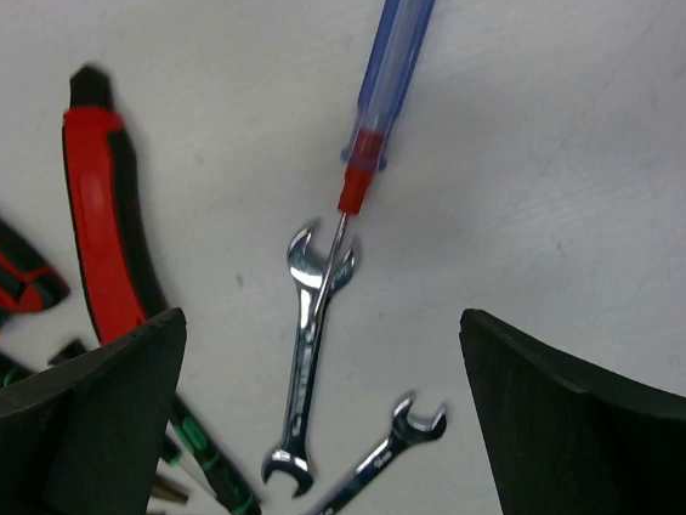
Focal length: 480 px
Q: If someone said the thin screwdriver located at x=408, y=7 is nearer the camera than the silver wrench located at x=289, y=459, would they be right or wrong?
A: right
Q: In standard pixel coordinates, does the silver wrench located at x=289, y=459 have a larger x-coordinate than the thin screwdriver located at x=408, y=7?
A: no
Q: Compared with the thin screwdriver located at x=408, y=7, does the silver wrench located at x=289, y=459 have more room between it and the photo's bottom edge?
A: no
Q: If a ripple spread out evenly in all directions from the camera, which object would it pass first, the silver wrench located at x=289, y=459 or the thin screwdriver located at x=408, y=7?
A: the thin screwdriver
